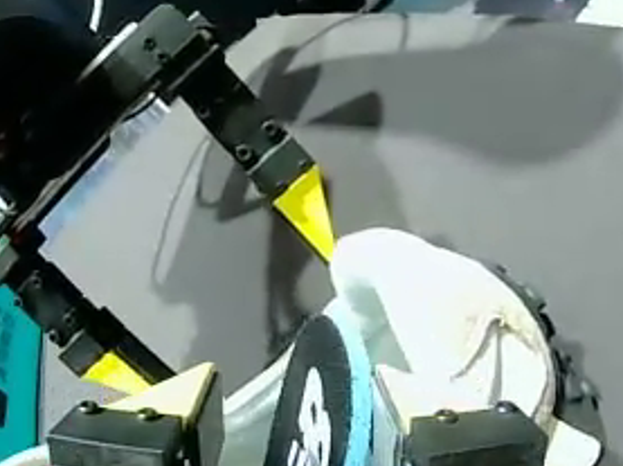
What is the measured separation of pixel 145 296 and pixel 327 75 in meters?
0.30

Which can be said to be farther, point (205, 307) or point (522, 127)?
point (205, 307)

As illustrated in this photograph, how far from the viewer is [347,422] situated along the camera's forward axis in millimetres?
101

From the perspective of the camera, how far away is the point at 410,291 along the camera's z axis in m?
0.12

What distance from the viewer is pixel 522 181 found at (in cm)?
24.9

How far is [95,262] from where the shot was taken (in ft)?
2.01

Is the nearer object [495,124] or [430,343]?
[430,343]

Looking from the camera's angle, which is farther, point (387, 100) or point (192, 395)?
point (387, 100)

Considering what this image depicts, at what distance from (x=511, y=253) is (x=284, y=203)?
0.423ft

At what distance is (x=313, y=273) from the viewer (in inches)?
12.50

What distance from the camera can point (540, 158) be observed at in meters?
0.25

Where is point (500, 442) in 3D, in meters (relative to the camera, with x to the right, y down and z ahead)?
(0.034, 0.038, 0.075)

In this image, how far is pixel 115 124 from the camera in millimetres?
157

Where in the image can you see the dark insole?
(329,435)

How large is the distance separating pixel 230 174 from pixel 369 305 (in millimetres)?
394

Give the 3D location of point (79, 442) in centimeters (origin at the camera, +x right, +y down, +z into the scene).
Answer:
(-4.2, 3.9, 7.4)

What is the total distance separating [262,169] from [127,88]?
5.5 cm

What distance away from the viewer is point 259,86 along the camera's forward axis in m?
0.62
